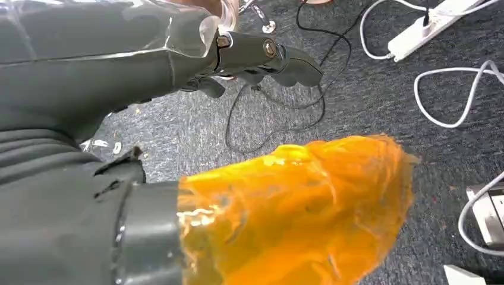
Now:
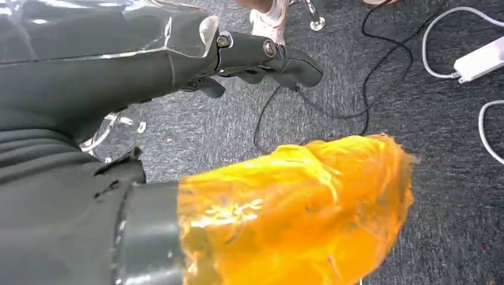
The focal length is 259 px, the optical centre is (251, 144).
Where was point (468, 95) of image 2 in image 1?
[403, 71]
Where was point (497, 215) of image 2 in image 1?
[441, 169]
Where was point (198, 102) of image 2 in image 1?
[169, 115]
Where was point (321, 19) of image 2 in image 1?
[271, 22]
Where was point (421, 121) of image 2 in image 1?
[369, 99]
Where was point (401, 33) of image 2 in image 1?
[341, 26]
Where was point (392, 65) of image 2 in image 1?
[338, 54]
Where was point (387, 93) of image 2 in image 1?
[337, 79]
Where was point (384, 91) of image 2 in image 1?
[333, 78]
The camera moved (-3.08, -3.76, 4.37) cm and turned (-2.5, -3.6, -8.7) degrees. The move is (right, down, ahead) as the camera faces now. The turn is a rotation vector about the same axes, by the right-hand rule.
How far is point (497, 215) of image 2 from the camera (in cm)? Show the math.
In image 1: (441, 169)
Lens distortion: small
Without the rotation = (441, 169) rotated by (2.5, 3.6, 8.7) degrees = (460, 190)
Disparity in x = 460 - 497 = -37 px
Pixels from centre = 460 - 251 = 209 px
Depth = (focal length × move right - pixels from centre × move ahead) / disparity = (259 × (-3.08) - 209 × 4.37) / (-37) = (-797.72 - 913.33) / (-37) = -1711.05 / (-37) = 46.2 cm
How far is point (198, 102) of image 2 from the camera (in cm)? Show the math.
In image 1: (169, 115)
Lens distortion: small
Without the rotation = (169, 115) rotated by (2.5, 3.6, 8.7) degrees = (192, 93)
Disparity in y = 93 - 102 = -9 px, too small to triangulate
Estimated depth ≈ 86.8 cm
